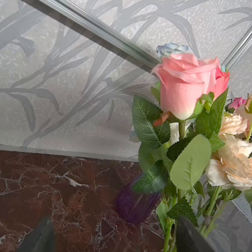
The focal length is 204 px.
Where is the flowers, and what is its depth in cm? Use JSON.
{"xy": [187, 84], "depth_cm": 18.3}
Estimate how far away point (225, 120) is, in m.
0.265
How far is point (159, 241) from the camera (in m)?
0.618
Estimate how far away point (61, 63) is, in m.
0.529
